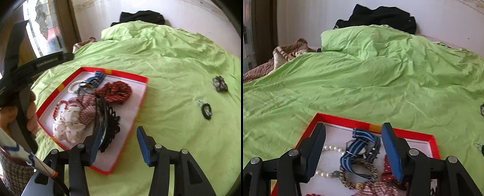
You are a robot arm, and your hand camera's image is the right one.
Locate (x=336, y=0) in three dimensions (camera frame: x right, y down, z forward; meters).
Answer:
(-0.165, -0.624, 0.708)

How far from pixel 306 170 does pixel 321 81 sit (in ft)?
1.229

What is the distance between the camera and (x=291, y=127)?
9.95 inches

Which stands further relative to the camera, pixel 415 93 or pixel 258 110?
pixel 415 93

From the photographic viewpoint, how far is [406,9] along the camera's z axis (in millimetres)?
658

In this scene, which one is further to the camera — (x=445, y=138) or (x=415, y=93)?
(x=415, y=93)

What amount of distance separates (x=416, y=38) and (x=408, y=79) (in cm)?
20.2

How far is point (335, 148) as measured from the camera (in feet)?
0.765

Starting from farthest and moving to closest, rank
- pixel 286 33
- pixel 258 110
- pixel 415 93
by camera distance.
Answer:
pixel 286 33
pixel 415 93
pixel 258 110

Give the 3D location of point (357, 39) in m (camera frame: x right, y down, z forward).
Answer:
(-0.023, -0.246, 0.536)

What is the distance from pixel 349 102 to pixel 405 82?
0.838 feet

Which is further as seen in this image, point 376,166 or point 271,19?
point 271,19

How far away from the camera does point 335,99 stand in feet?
1.201

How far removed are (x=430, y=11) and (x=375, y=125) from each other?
0.767 metres

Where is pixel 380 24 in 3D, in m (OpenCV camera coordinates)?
(0.085, -0.343, 0.571)

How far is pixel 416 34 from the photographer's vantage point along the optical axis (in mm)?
714

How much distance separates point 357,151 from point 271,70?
49.2 cm

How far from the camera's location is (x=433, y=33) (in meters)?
0.699

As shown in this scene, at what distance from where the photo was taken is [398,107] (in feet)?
1.280

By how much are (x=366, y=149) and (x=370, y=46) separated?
424 mm

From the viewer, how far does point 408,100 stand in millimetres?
422

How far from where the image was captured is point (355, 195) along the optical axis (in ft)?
0.497

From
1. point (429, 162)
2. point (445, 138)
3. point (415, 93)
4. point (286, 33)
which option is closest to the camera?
point (429, 162)
